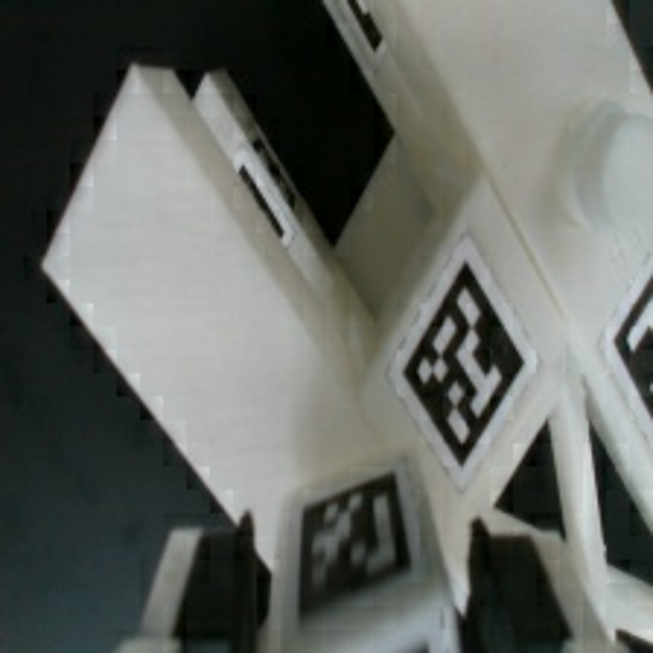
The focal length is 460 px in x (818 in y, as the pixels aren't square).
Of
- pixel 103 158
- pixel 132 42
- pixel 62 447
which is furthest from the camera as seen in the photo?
pixel 62 447

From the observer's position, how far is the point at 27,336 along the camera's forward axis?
19.7 cm

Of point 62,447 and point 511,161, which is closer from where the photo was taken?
point 511,161

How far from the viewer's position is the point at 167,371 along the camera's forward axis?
0.332 ft

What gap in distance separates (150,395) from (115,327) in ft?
0.036

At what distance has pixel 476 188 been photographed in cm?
10.2

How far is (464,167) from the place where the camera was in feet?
0.348

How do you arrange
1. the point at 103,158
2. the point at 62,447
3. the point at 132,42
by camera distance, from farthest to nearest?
the point at 62,447
the point at 132,42
the point at 103,158

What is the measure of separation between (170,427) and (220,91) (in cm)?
9.2

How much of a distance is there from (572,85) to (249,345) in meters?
0.077

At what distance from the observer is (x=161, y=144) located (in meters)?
0.094

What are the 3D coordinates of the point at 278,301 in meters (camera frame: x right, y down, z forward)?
(-0.012, -0.002, 0.101)

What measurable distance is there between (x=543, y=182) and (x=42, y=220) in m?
0.189

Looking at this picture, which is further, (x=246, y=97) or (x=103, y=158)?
(x=246, y=97)

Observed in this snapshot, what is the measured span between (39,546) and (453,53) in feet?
0.706

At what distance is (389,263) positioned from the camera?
20.1 centimetres

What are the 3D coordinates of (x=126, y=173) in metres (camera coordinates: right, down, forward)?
(-0.042, -0.017, 0.094)

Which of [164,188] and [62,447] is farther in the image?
[62,447]

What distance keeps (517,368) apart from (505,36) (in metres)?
0.042

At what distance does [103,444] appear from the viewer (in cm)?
20.6

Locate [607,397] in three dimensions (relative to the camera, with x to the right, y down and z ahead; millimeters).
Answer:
(68, 11, 113)

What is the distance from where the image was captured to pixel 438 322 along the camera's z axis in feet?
0.347

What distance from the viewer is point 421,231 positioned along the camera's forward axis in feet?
0.656
